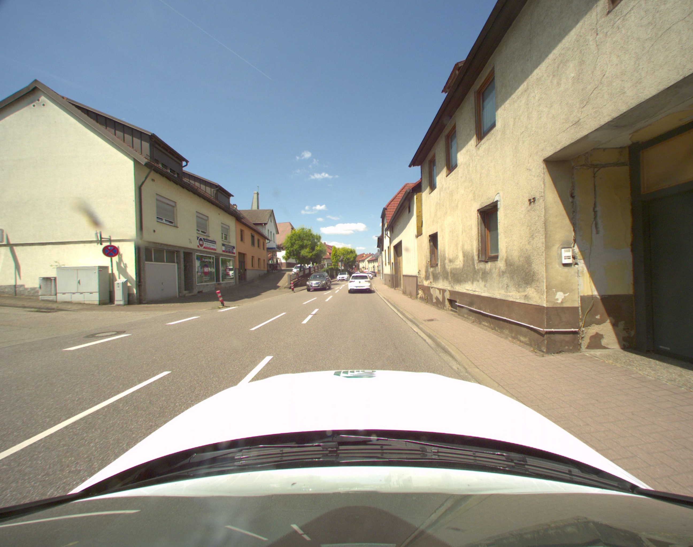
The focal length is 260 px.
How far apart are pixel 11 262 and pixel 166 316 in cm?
989

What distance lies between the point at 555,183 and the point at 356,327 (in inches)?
208

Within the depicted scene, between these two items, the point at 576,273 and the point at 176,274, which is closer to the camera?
the point at 576,273

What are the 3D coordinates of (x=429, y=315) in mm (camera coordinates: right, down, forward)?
(2369, 1314, 7853)

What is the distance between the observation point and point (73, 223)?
12.6 m

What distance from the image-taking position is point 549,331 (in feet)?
13.4

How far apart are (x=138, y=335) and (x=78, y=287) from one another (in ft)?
28.0

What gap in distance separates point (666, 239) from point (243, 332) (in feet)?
27.3

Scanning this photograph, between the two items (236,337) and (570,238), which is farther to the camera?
(236,337)

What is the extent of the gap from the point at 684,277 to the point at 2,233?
76.6ft

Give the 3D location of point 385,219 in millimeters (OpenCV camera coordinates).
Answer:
(3534, -5370, 26921)

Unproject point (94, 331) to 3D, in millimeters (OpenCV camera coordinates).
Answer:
(-7746, 1766, 7825)

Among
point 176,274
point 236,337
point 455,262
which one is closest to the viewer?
point 236,337

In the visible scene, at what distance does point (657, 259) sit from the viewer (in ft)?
12.4

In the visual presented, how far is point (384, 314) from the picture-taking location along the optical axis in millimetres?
9438

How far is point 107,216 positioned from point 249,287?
13.5m

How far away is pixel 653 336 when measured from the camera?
12.7ft

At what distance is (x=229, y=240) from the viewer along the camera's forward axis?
2402 centimetres

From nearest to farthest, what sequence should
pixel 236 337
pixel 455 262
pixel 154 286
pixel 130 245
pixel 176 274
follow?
pixel 236 337 < pixel 455 262 < pixel 130 245 < pixel 154 286 < pixel 176 274

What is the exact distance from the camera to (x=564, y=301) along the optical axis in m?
4.10

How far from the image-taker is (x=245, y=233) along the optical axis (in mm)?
28426

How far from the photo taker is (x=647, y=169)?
3.80 m

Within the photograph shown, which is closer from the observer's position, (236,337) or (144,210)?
(236,337)
